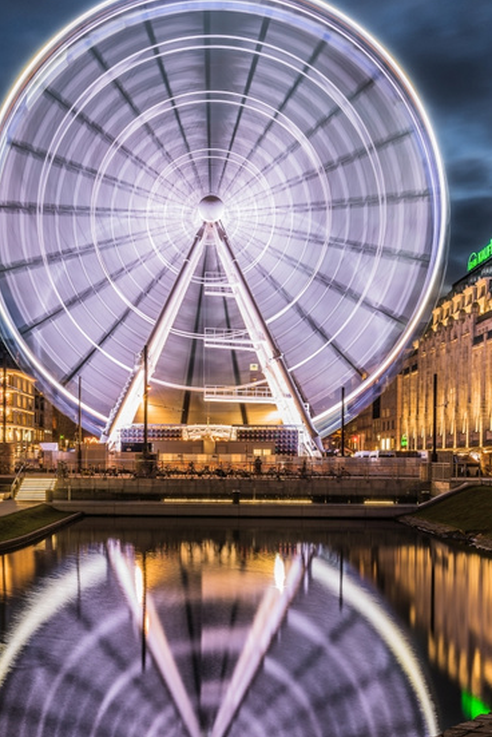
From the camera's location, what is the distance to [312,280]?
152 feet

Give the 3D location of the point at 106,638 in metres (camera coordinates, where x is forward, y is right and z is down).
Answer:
(16.37, -2.60, 5.01)

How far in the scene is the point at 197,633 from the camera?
662 inches

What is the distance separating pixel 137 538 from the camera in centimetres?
3564

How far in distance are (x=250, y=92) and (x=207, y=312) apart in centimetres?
1099

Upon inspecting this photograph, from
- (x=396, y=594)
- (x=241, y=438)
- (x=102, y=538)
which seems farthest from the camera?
(x=241, y=438)

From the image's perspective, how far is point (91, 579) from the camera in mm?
23774

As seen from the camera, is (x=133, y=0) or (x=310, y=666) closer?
(x=310, y=666)

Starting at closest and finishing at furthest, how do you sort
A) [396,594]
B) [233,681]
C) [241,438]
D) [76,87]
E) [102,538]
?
1. [233,681]
2. [396,594]
3. [102,538]
4. [76,87]
5. [241,438]

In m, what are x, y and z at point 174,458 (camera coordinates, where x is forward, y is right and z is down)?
(50.95, -4.08, 5.09)

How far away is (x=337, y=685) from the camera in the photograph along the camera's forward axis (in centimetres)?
1332

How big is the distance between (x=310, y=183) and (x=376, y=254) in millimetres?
5010

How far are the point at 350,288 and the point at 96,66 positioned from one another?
1576cm

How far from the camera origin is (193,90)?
147 feet

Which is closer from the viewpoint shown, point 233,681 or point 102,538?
point 233,681

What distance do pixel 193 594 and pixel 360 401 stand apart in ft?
82.3

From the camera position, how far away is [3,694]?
12.5 meters

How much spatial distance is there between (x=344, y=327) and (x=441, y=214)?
277 inches

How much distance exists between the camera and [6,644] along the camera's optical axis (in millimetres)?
15628

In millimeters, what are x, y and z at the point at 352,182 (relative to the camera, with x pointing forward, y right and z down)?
(44752, 5046, -8876)

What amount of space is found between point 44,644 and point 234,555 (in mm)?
14696

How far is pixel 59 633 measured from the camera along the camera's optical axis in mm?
16672

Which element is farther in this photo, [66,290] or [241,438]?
[241,438]
